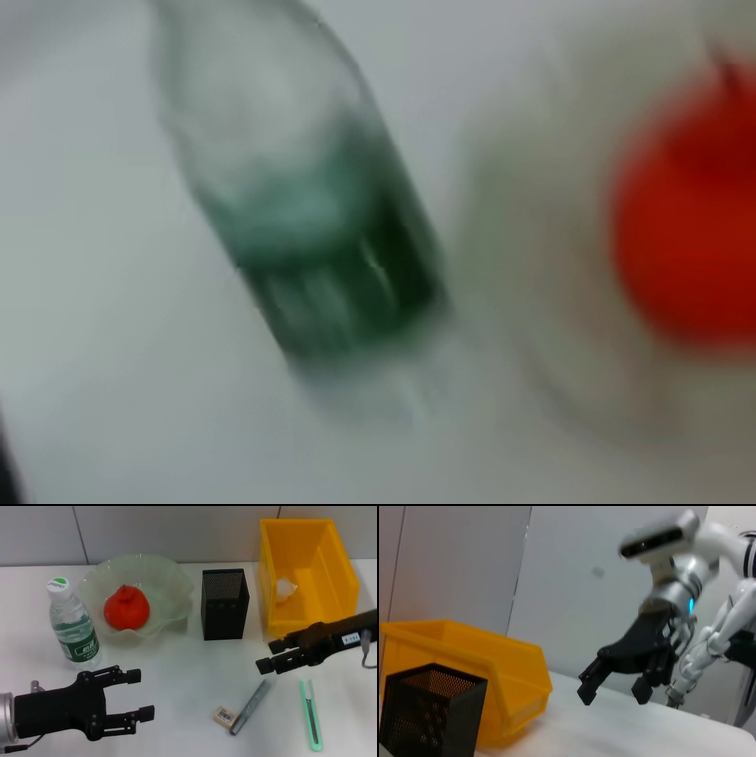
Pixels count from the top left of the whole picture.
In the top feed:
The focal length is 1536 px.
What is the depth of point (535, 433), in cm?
44.7
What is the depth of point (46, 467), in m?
0.541
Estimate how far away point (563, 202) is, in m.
0.487
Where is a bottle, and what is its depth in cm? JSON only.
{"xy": [311, 202], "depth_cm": 43.8}
